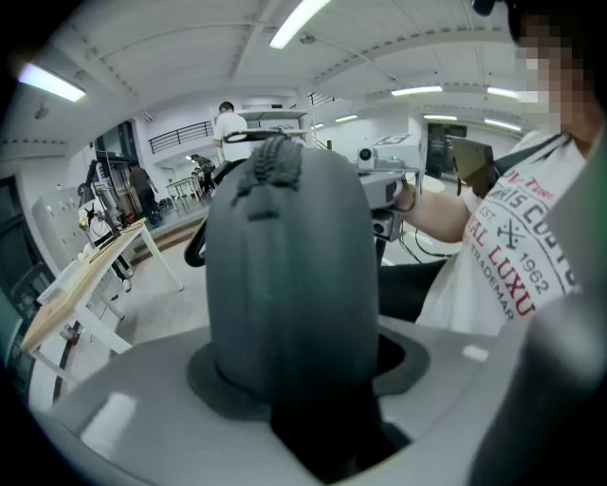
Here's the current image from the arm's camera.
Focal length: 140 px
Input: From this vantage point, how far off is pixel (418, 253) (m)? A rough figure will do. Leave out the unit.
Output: 1.2
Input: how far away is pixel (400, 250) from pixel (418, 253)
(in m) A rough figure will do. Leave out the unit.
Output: 0.2
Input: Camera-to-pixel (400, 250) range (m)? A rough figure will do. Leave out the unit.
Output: 1.2
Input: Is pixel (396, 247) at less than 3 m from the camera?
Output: yes
